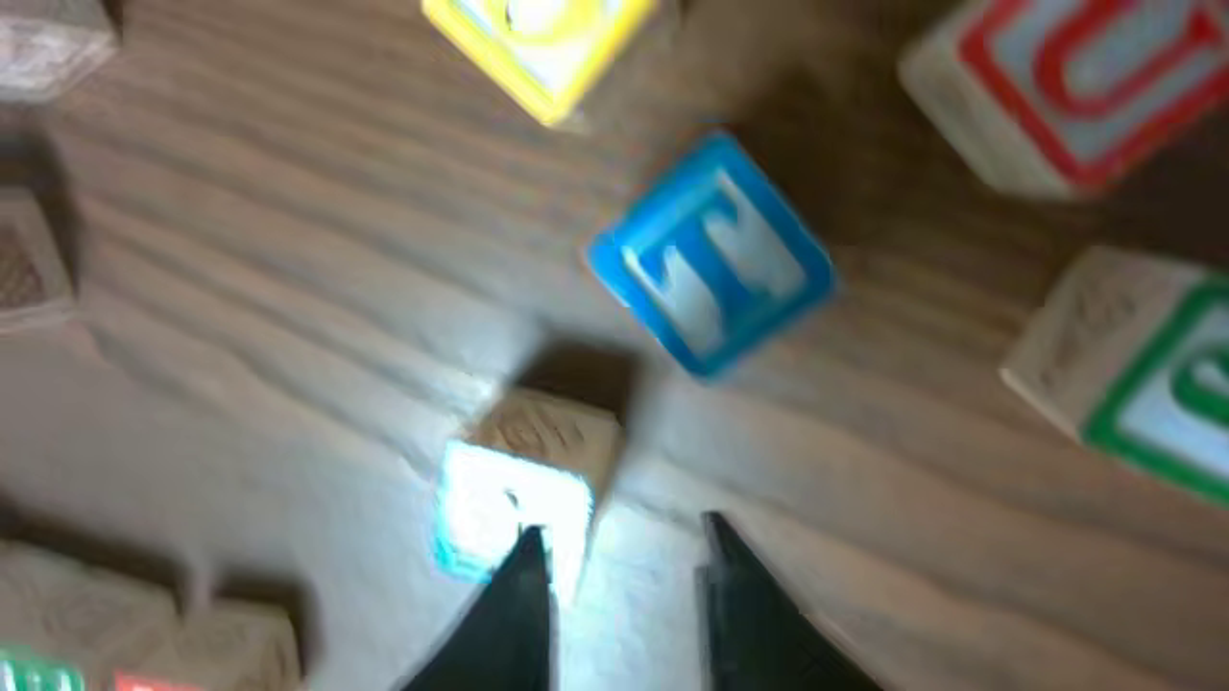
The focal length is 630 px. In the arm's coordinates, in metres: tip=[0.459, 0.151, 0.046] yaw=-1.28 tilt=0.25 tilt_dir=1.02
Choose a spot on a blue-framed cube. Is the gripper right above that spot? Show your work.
Blue-framed cube: at (513, 503)
Going straight down, the gripper lands at: (647, 438)
Offset right in the picture ≈ -0.023 m
Offset up in the picture ≈ -0.003 m
Picture right, in the arm's axes = (cos(yaw), sin(yaw)) = (cos(-1.28), sin(-1.28)) = (0.287, -0.958)
Picture up, in the arm's axes = (-sin(yaw), cos(yaw)) = (0.958, 0.287)
Move = offset right × picture right + offset up × picture up = -0.023 × (0.287, -0.958) + (-0.003) × (0.958, 0.287) = (-0.009, 0.021) m
New position = tip + move = (0.459, 0.151) + (-0.009, 0.021) = (0.450, 0.172) m
Distance to move = √((-0.009)² + 0.021²) = 0.023 m
Lined up (within 0.02 m)? 0.023 ≥ 0.02, so no
